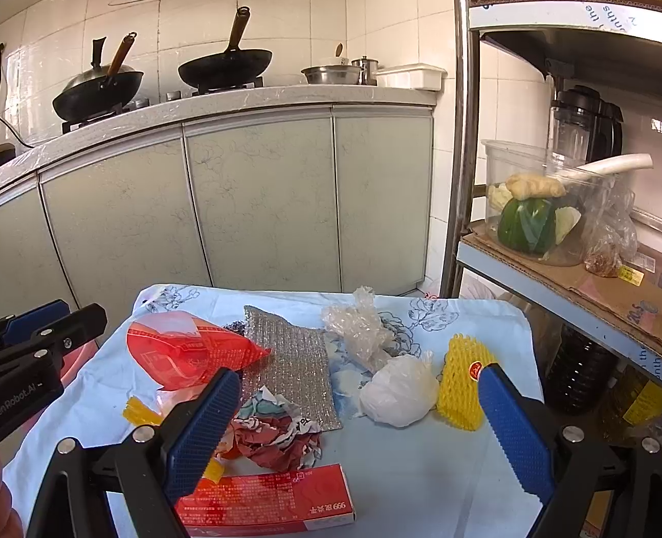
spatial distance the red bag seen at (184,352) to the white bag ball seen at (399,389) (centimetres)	15.8
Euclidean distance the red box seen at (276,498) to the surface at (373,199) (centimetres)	88.2
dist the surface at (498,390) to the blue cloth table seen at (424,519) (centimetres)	14.7
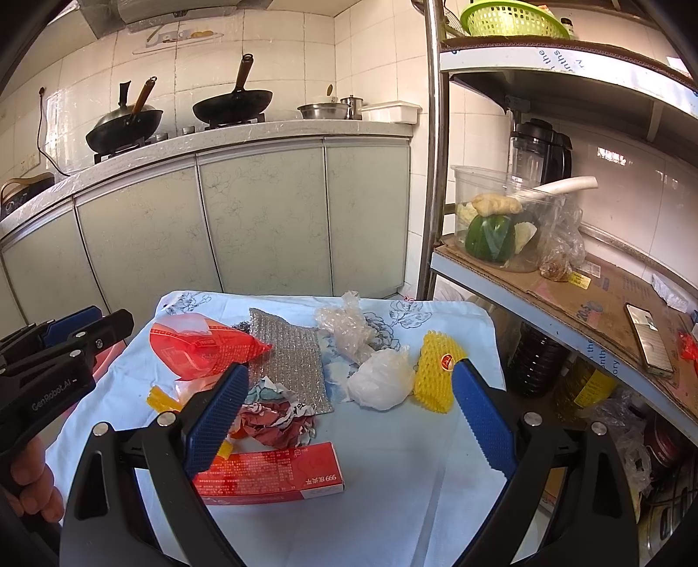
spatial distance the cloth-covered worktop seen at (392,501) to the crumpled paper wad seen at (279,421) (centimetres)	11.2
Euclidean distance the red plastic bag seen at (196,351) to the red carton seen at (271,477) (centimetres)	11.6
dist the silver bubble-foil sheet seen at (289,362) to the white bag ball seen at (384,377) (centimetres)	10.6
